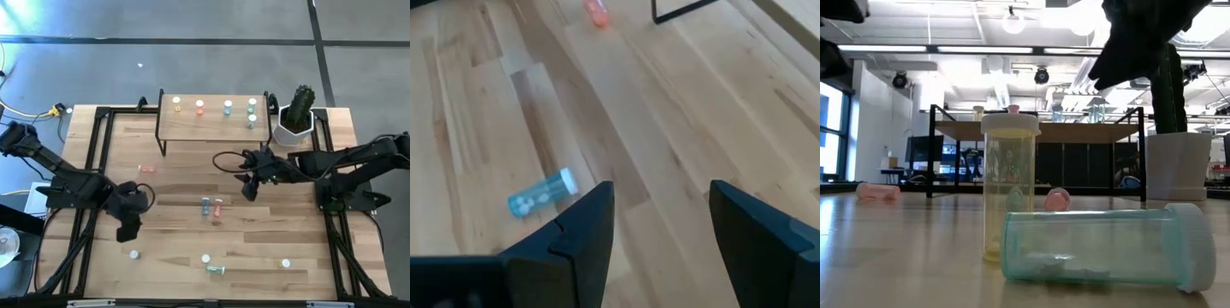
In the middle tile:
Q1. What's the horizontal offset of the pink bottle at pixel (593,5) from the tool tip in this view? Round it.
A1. 7 centimeters left

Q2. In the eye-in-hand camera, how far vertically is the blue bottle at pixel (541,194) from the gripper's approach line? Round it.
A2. 9 centimeters down

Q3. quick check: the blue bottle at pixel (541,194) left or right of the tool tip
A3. left

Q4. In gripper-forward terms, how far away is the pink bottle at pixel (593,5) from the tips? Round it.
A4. 36 centimeters

